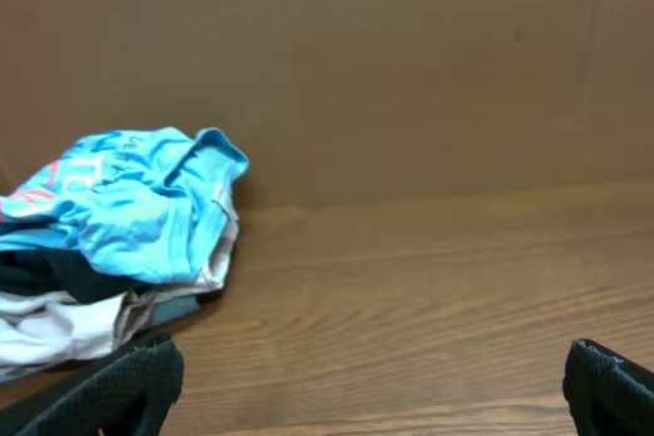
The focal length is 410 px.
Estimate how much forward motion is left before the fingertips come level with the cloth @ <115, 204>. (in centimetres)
About 27 cm.
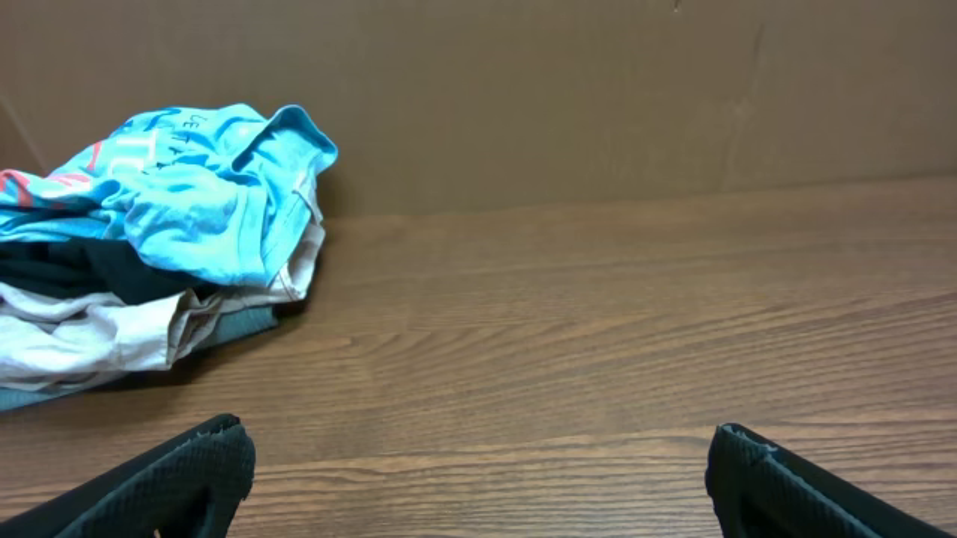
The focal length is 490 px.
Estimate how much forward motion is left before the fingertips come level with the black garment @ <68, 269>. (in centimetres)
About 24 cm.
